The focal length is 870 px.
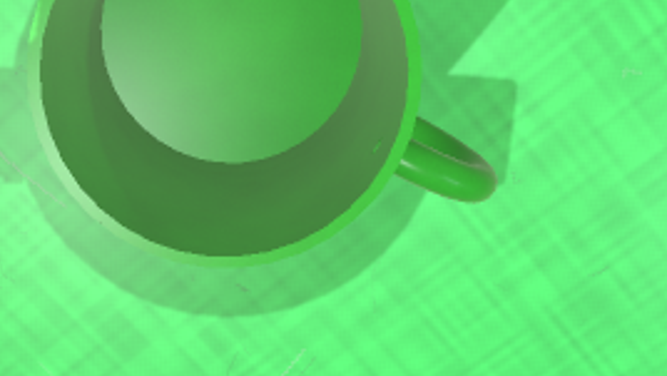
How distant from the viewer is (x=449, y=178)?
0.723 ft

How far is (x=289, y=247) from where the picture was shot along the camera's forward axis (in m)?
0.210

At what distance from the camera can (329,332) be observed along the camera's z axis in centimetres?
31.8

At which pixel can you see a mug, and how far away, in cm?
(232, 73), 28.3 cm

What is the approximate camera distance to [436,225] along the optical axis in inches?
12.18

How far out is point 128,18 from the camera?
275 millimetres
